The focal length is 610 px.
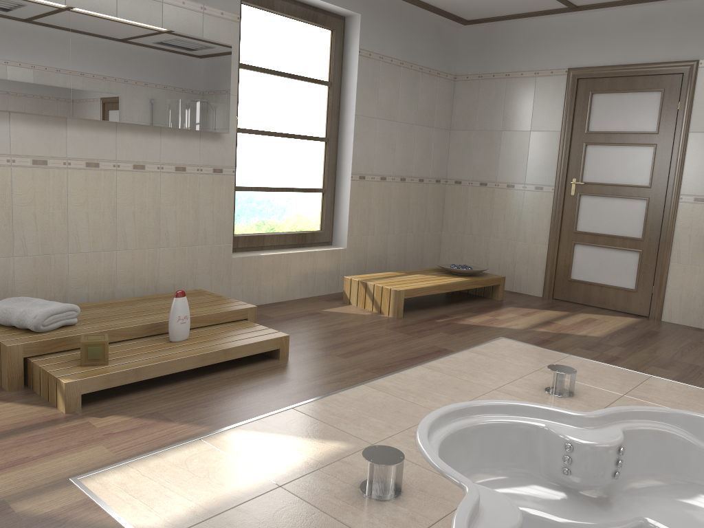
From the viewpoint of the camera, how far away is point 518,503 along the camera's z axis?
2.87 meters

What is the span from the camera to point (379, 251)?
5.85m

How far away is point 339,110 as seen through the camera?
5423 millimetres

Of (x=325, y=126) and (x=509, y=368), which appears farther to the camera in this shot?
(x=325, y=126)

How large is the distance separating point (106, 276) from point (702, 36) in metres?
4.81

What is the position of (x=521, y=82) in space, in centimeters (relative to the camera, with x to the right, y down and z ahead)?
(163, -175, 586)

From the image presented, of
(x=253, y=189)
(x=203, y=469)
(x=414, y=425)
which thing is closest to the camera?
(x=203, y=469)

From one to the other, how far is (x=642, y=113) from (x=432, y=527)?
4.46 metres

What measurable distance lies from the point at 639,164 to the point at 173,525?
4.81 m

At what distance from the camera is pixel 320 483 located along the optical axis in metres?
2.17

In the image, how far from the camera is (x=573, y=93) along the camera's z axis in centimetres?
553

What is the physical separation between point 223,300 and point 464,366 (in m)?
1.57

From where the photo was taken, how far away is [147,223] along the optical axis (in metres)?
4.01

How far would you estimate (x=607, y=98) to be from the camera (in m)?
5.37

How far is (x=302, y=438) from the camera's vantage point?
8.26 ft

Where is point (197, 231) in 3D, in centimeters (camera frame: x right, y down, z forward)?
(-109, -23, 430)

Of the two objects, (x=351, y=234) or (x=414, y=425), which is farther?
(x=351, y=234)

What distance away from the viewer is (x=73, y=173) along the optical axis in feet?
11.8

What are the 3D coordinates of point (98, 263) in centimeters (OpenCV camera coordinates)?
(-158, 0, 381)

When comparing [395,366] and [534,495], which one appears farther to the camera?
[395,366]

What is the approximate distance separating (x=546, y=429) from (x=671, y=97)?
3.45 meters

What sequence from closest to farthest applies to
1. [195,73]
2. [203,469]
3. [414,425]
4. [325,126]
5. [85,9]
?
[203,469], [414,425], [85,9], [195,73], [325,126]

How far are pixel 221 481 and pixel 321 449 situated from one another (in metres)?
0.45
